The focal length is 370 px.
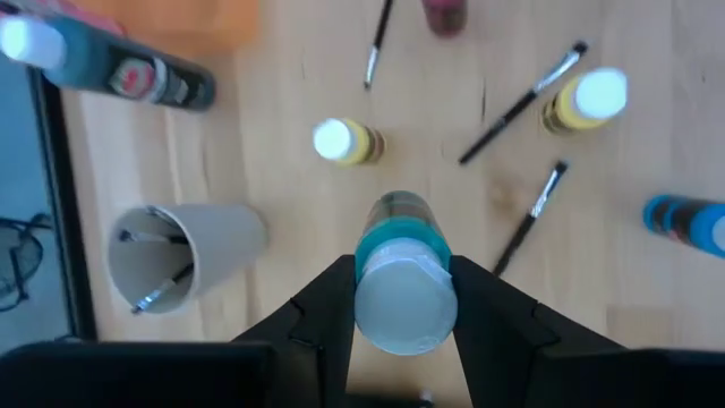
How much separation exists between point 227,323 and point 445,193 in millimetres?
278

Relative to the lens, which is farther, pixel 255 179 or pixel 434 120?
pixel 255 179

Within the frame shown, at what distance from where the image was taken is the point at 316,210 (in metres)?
0.36

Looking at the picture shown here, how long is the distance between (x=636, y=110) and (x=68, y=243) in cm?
60.7

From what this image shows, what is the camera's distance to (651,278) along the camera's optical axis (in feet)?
0.97

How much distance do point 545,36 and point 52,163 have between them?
1.769ft

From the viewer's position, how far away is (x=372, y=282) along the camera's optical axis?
0.310 ft

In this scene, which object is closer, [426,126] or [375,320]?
[375,320]

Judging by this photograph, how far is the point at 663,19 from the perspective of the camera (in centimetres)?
27.5

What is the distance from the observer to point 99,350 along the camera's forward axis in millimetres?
35

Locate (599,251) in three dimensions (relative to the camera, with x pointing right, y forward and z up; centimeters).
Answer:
(19.5, 30.3, -3.6)

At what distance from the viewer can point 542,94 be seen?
30.1cm

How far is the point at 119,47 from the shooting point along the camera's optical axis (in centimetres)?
27.5

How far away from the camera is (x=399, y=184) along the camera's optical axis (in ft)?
1.12

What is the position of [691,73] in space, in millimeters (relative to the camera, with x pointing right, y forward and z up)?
(246, 274, 102)

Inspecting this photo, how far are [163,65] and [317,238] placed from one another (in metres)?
0.21

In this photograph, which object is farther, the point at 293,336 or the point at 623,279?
the point at 623,279

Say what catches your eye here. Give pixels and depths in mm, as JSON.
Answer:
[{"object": "teal bottle", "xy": [403, 278], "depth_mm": 94}]
